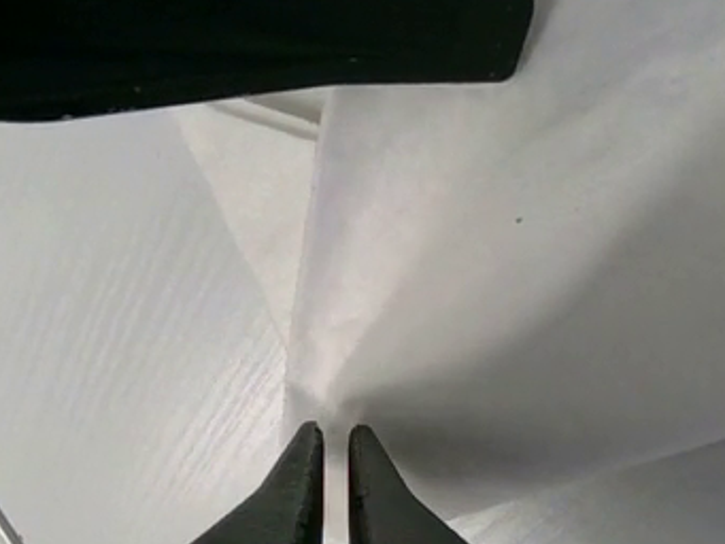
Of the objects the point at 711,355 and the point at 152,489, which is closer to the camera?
the point at 711,355

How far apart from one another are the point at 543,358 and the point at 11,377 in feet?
0.58

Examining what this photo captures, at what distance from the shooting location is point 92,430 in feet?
0.75

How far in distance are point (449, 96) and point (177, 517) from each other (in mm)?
133

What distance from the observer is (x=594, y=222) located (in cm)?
12.8

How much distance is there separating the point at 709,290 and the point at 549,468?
0.136 feet

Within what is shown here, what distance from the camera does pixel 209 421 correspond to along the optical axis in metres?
0.20

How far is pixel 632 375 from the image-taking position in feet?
0.42

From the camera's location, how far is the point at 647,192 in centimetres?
12.2

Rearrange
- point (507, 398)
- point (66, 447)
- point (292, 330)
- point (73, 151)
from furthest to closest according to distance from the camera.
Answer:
point (66, 447)
point (73, 151)
point (292, 330)
point (507, 398)

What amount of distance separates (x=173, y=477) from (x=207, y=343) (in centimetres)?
4.3

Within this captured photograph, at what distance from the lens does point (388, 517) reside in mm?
98

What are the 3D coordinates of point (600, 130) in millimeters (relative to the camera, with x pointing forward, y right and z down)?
(125, 35, -21)

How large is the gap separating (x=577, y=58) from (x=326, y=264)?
60 mm

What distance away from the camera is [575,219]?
129mm

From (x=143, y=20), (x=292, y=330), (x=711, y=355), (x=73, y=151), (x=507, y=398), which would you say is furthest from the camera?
(x=73, y=151)

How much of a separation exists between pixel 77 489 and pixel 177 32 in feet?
0.59

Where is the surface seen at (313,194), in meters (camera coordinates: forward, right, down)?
(0.160, -0.009, -0.014)

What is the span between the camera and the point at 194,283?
0.19 meters

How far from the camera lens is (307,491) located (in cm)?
10.8

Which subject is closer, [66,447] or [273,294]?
[273,294]

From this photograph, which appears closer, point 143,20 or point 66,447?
point 143,20

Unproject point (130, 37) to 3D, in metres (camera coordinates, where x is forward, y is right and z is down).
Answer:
(0.096, -0.026, -0.026)
